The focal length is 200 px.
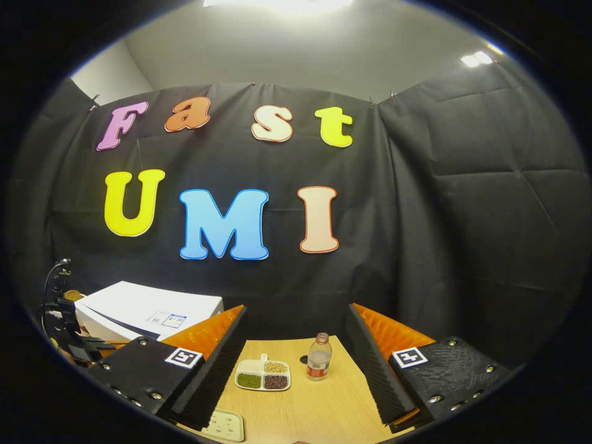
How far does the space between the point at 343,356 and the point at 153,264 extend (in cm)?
80.8

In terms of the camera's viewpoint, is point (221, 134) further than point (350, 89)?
No

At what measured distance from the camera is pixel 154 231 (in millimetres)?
639

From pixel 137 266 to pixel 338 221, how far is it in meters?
0.88

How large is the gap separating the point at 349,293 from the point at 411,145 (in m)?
0.76

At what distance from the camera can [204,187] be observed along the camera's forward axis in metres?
0.71

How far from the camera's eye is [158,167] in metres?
0.65

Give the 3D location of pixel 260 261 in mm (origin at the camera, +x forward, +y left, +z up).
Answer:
(741, 137, -174)

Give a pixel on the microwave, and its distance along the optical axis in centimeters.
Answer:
(144, 304), 36.9 centimeters

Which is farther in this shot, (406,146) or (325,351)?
(406,146)

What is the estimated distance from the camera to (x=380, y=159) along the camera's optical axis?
821 millimetres

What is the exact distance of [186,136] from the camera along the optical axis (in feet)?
2.28

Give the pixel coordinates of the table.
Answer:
(323,407)

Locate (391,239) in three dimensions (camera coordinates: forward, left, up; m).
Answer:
(0.748, -0.395, -0.081)

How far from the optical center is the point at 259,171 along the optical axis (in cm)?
77.2

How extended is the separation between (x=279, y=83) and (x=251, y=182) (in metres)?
0.72

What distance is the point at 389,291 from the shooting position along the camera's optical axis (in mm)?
719

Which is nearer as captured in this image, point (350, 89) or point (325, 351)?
point (325, 351)

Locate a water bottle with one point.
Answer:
[319,357]

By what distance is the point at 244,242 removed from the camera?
0.73 metres
